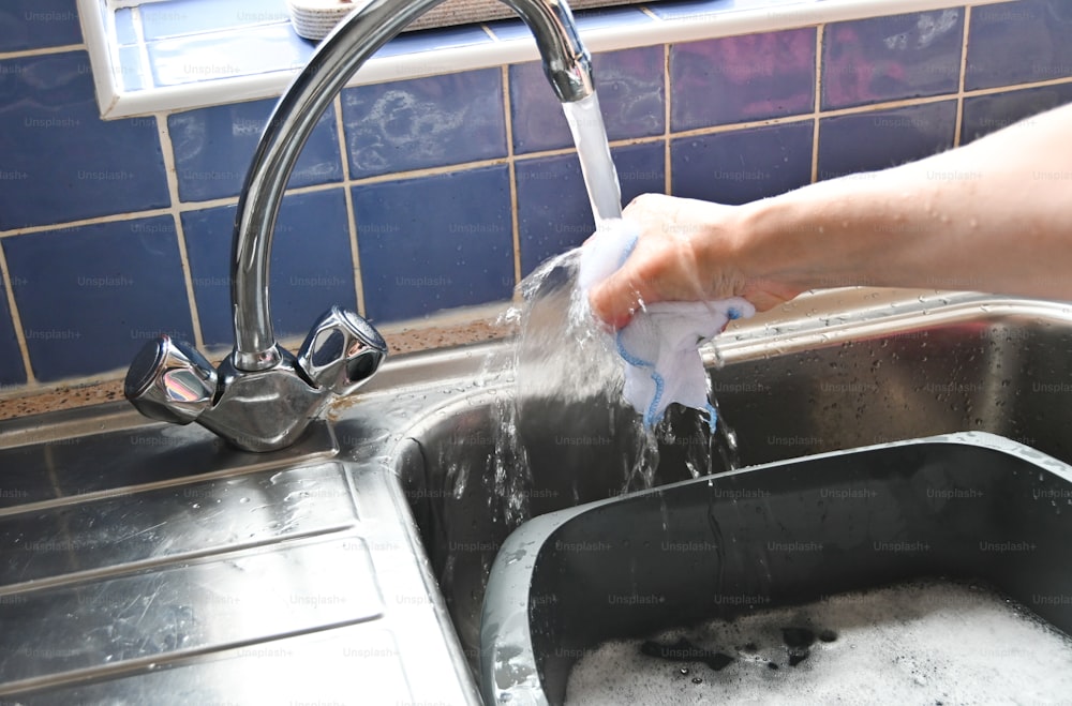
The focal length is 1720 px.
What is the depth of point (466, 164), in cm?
119.6
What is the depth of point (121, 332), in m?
1.173
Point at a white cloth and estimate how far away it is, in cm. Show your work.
Location: (658, 332)
Opposite edges: (603, 225), (712, 429)
Apparent span = √((712 − 603)² + (429 − 225)²) = 231 px
True span ≈ 14.0 cm
Distance = focal length × true span ÷ apparent span = 1720 × 14.0 ÷ 231 = 104.2 cm
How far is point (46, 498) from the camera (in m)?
1.084
